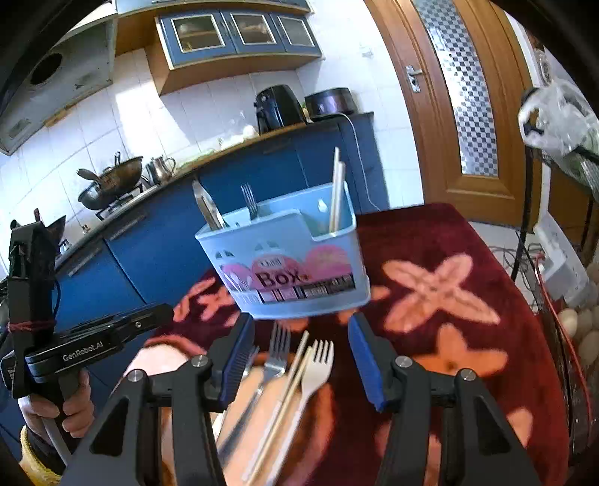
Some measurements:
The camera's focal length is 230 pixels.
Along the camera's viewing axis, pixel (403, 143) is 1284 mm out.
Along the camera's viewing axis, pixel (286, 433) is 159 mm out.
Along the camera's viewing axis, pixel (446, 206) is 405 mm out.
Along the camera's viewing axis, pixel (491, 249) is 957 mm out.
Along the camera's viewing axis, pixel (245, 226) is 238 mm out.
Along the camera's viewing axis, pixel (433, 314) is 222 mm out.
